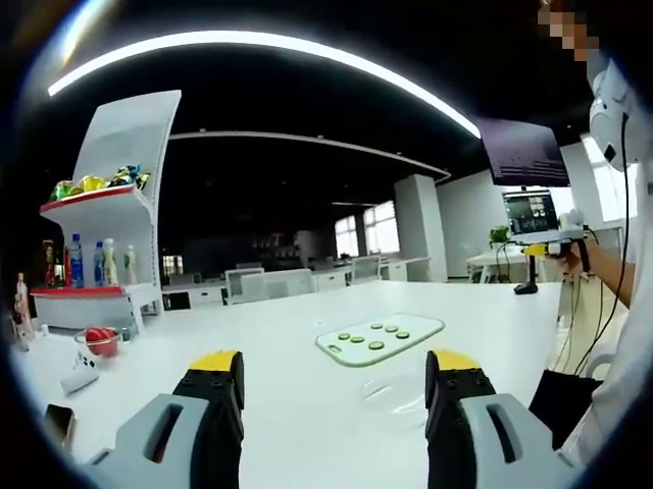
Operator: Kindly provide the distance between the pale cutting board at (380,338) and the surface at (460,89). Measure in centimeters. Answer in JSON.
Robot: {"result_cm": 303.1}
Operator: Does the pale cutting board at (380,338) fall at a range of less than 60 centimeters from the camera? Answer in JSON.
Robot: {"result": true}
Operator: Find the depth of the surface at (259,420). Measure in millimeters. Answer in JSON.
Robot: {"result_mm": 195}
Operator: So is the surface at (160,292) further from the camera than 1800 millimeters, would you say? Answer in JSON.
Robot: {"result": false}
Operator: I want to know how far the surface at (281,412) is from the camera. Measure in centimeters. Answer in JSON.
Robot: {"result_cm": 21.7}
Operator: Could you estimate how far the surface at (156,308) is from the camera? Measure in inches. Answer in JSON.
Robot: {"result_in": 29.3}
